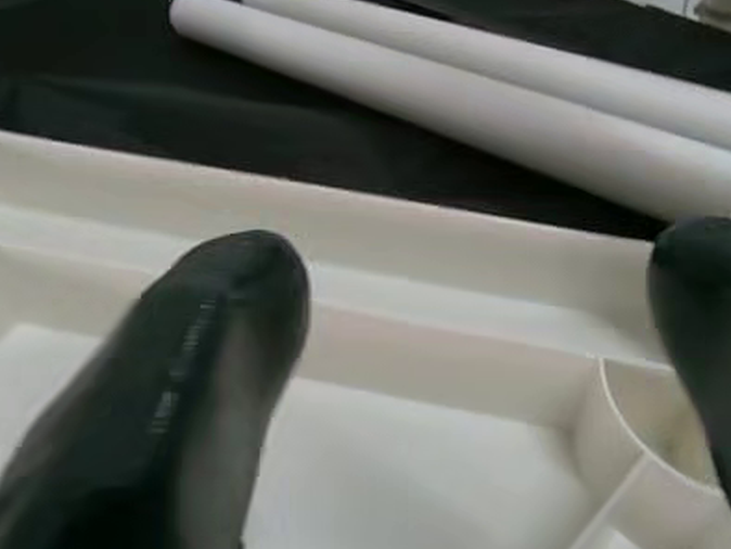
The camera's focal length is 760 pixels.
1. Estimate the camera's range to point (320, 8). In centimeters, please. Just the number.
41.1
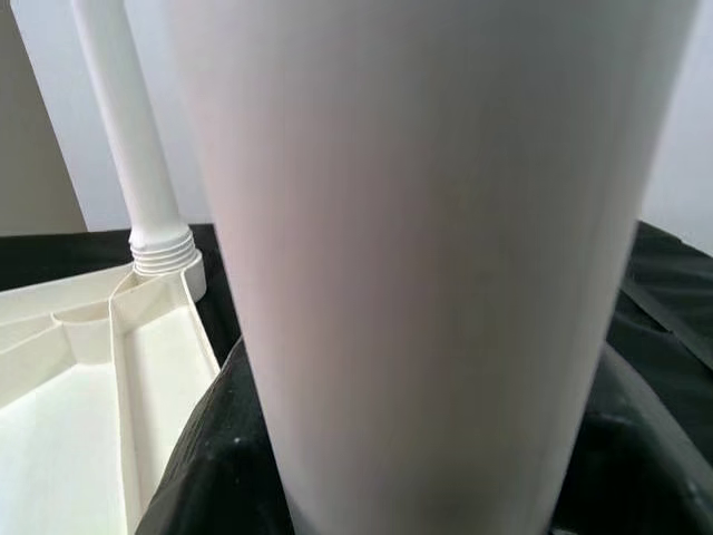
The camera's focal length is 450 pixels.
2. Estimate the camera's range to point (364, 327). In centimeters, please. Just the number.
5.4
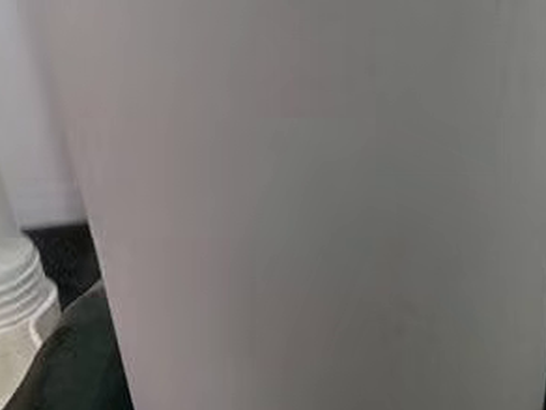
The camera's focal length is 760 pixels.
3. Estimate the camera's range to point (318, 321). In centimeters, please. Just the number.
5.3
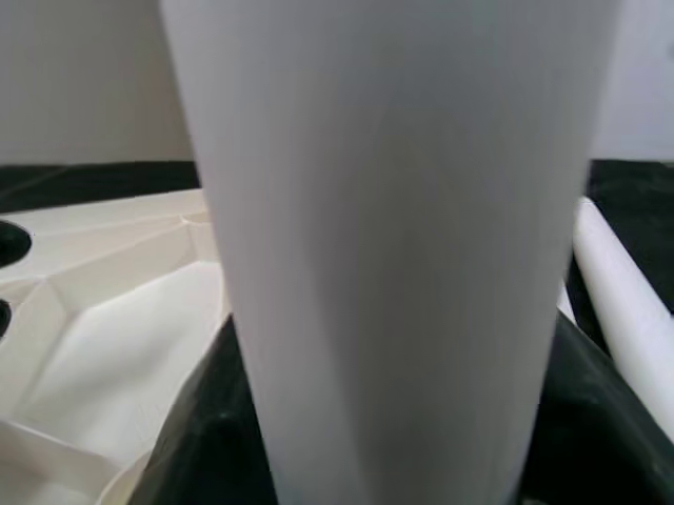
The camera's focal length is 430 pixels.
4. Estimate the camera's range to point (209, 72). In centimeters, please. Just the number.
4.5
